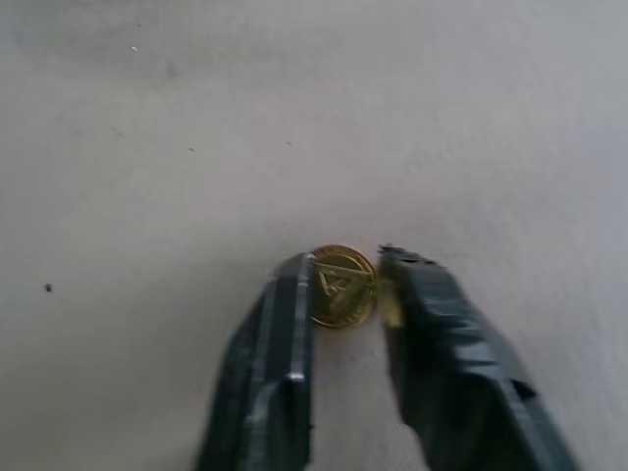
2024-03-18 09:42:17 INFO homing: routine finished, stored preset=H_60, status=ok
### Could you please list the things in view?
I can see two dark gripper fingers, a round gold coin-like disc, and a pale surface with a few small dark specks.

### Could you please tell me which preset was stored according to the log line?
The stored preset was H_60.

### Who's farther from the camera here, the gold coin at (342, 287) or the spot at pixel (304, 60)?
the spot at pixel (304, 60)

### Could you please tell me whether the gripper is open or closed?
The gripper is partly open, with a gap between its two dark fingers.

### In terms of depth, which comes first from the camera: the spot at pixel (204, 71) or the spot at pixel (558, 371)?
the spot at pixel (558, 371)

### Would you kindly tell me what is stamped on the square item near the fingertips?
It's actually round, with a triangle-like mark.

